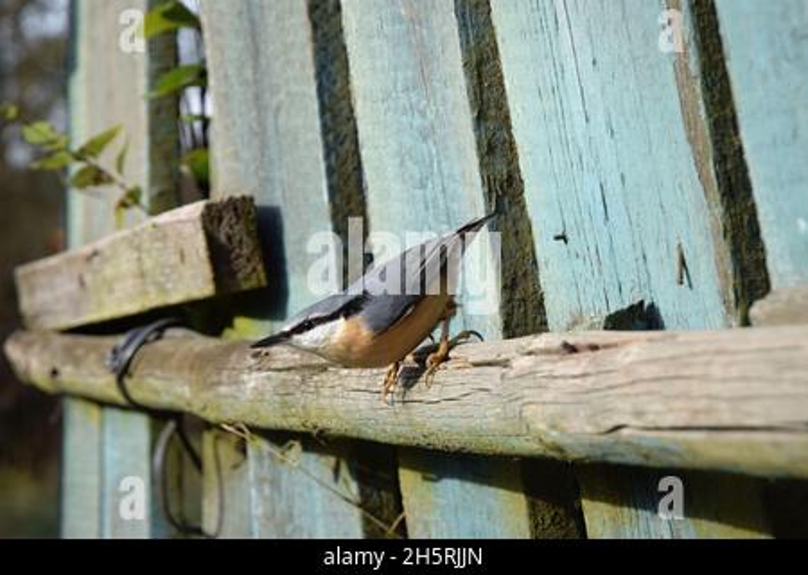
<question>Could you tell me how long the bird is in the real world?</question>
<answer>roughly 124 mm</answer>
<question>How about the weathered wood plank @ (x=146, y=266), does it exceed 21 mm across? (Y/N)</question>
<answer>Y</answer>
